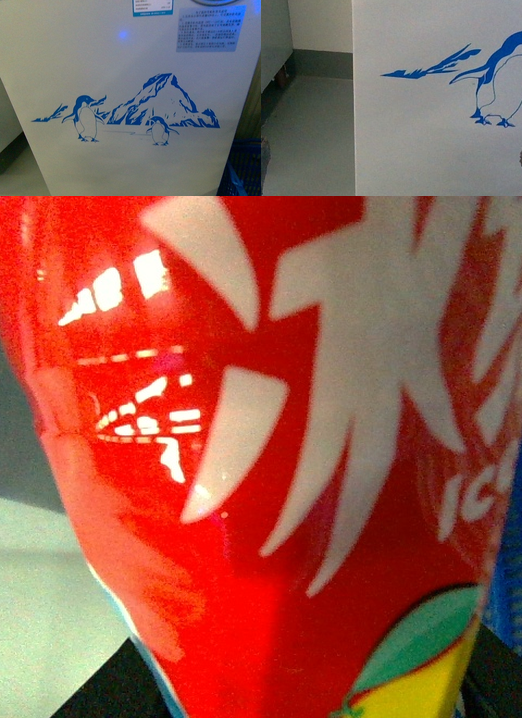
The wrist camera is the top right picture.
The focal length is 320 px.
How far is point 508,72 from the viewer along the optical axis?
369 millimetres

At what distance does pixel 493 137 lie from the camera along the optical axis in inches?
16.60

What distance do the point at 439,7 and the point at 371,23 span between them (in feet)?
0.248

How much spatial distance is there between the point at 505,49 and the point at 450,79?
0.225 ft

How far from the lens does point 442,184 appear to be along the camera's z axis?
48.2 centimetres

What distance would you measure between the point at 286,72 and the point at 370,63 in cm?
73.1

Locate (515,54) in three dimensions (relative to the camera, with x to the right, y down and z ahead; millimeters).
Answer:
(135, -48, 355)

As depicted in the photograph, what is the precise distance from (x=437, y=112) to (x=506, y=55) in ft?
0.357

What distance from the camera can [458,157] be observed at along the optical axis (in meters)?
0.447

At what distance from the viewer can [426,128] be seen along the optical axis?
0.427 meters

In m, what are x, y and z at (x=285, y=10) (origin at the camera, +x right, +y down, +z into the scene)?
(-0.326, -0.269, 0.944)

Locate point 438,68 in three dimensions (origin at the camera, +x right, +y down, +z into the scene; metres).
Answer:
(0.054, -0.035, 0.374)

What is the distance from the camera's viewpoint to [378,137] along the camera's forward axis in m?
0.446

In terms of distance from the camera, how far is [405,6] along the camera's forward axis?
13.33 inches

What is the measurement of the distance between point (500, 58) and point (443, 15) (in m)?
0.080

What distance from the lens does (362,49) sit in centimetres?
37.4

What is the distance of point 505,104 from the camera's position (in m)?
0.393

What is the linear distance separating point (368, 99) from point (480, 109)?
14.0 centimetres
